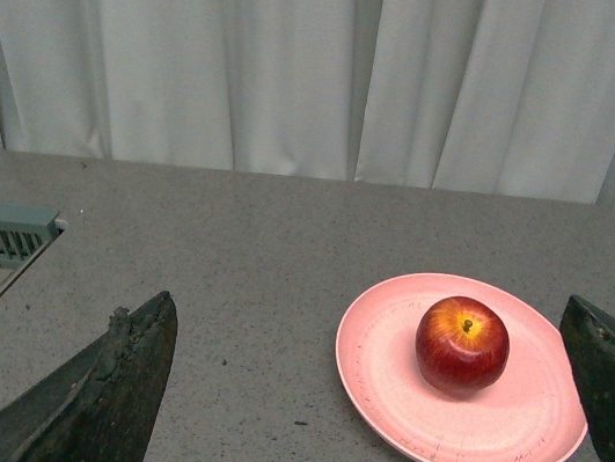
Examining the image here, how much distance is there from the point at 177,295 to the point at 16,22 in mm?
492

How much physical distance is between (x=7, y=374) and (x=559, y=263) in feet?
2.077

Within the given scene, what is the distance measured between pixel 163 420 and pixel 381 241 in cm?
34.9

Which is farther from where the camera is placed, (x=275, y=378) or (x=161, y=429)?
(x=275, y=378)

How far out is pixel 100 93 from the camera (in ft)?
2.417

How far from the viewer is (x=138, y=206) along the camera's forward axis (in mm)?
667

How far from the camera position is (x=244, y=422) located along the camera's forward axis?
0.390m

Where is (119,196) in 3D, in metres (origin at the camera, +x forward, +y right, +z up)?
(0.689, -0.277, 0.052)

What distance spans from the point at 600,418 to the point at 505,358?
1.069 feet

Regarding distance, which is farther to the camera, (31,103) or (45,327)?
(31,103)

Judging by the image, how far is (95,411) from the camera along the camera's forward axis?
7.1 centimetres

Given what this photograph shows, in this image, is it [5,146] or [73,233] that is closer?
[73,233]

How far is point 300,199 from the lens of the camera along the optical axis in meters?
0.701

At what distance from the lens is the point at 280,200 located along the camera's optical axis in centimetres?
69.6

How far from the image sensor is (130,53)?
680 millimetres

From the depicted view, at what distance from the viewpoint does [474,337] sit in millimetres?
383

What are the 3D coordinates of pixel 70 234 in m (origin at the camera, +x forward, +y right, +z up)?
(0.607, -0.308, -0.004)

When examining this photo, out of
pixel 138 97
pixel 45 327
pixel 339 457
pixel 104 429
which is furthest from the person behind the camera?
pixel 138 97

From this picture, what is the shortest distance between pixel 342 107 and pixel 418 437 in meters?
0.471

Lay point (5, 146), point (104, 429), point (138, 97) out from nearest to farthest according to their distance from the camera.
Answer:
1. point (104, 429)
2. point (138, 97)
3. point (5, 146)

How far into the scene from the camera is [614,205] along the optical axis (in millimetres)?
740

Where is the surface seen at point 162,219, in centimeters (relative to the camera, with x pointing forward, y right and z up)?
(64.4, -19.9, 1.6)

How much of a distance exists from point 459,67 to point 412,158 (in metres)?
0.152
